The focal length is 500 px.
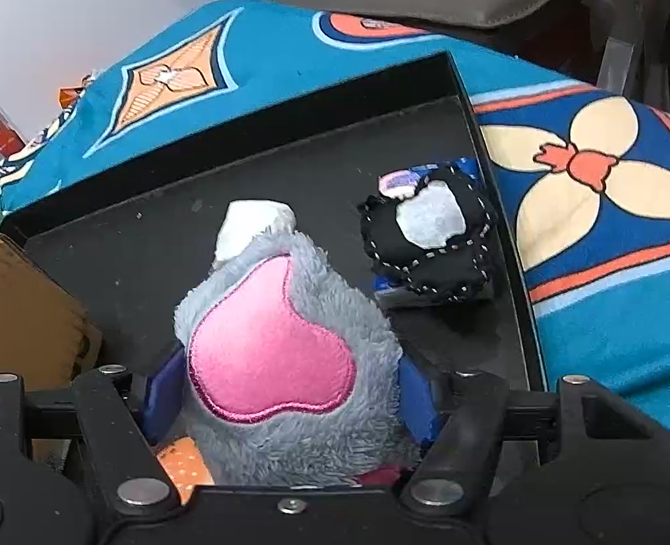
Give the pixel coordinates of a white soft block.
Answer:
(252, 224)

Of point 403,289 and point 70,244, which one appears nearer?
point 403,289

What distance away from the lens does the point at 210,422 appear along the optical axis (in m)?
0.11

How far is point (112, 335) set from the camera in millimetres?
290

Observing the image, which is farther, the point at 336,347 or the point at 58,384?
the point at 58,384

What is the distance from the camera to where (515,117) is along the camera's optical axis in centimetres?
26.8

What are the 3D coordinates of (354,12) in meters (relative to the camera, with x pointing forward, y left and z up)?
(0.502, -0.026, 0.286)

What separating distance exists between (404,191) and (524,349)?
92 millimetres

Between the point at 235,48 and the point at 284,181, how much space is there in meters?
0.24

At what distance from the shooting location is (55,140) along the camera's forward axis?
50.6 cm

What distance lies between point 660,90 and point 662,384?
1.672 ft

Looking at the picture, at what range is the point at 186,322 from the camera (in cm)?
12.4

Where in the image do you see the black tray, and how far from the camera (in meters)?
(144,247), 0.329 meters

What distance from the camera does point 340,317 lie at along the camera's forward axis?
0.12 meters

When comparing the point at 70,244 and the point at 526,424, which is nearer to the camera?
the point at 526,424

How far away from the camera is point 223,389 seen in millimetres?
115

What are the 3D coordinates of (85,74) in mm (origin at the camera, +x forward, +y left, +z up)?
(1346, 782, 616)

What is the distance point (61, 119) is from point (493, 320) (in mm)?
604

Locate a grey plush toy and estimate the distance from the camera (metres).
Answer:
(289, 368), 0.115 metres

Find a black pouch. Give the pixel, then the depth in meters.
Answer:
(429, 240), 0.194 meters

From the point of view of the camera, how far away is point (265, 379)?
0.377 ft
